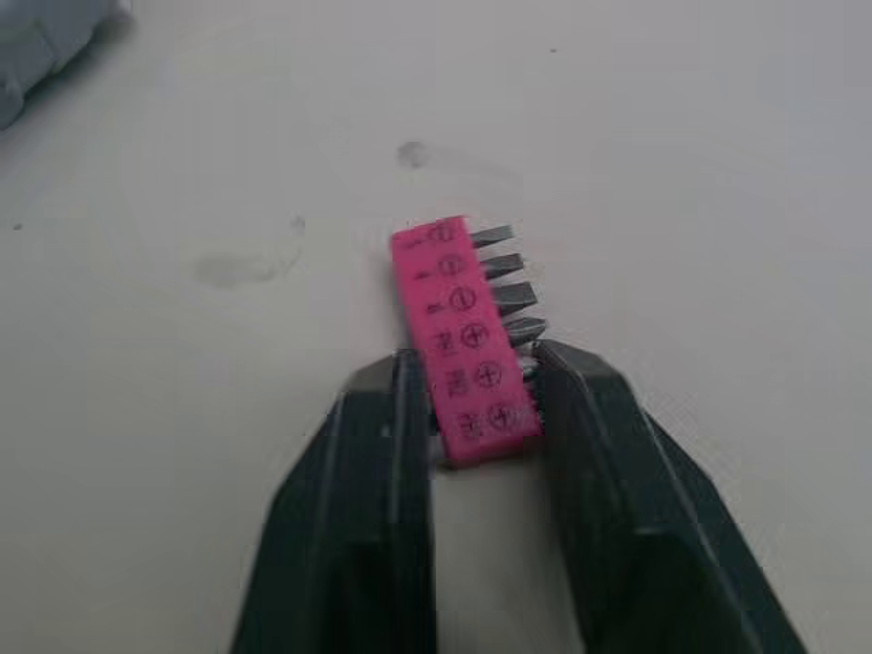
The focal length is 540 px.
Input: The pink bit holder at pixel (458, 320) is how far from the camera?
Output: 9.7 cm
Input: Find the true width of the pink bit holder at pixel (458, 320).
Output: 1.5 cm
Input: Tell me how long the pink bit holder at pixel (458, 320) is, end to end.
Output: 4.7 cm
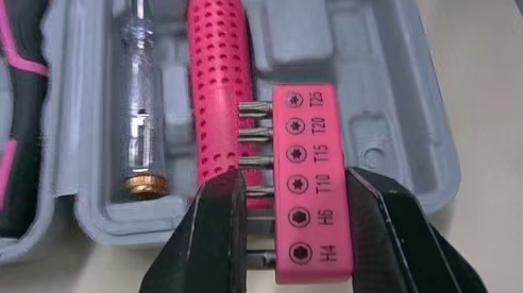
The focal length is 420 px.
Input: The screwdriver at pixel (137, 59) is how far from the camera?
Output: 15.3 cm
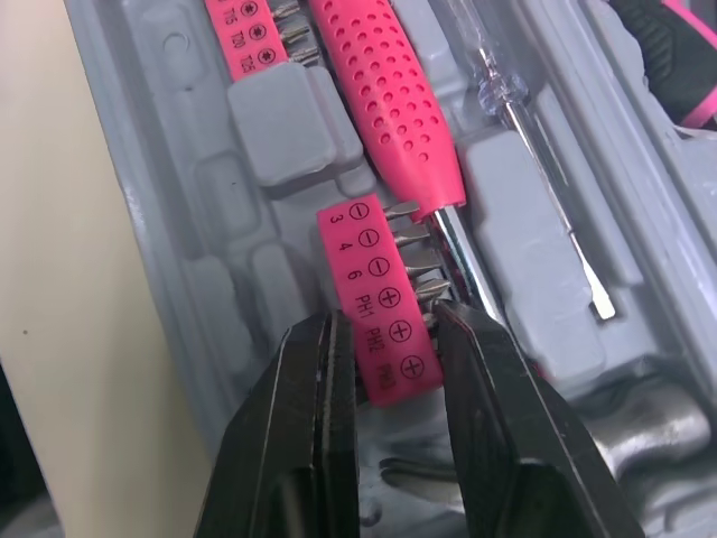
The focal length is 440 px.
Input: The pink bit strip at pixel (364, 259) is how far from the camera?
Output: 9.8 cm
